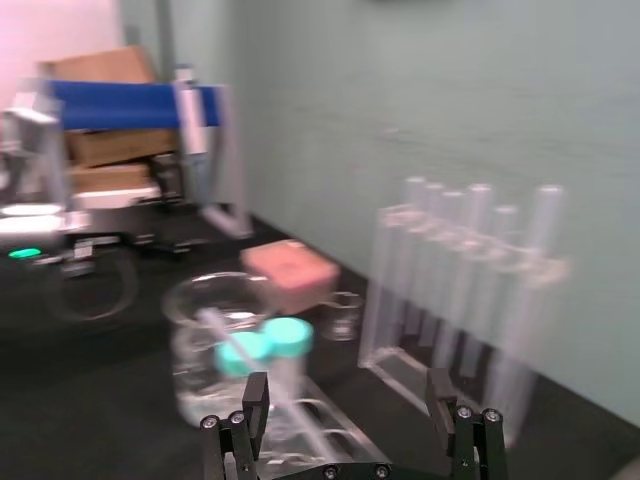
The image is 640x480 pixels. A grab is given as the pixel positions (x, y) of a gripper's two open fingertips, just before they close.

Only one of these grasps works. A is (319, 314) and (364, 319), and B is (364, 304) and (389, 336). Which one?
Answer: A

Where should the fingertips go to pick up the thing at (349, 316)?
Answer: [[318, 318], [364, 323]]

